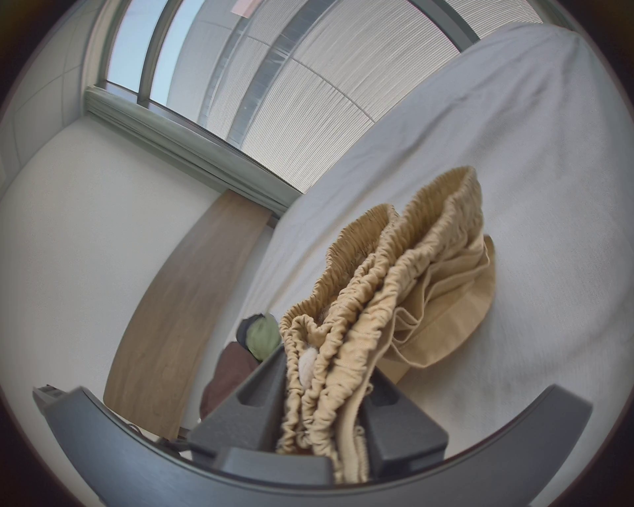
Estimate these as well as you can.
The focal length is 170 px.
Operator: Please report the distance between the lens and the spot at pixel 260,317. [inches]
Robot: Roughly 16.7 in.
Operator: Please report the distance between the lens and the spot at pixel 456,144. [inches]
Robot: Roughly 7.7 in.
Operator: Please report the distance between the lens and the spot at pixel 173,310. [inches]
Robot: Roughly 25.8 in.
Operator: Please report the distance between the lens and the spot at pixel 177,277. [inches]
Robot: Roughly 28.8 in.
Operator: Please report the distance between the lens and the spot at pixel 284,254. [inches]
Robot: Roughly 25.7 in.
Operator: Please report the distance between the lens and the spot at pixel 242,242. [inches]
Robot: Roughly 40.8 in.
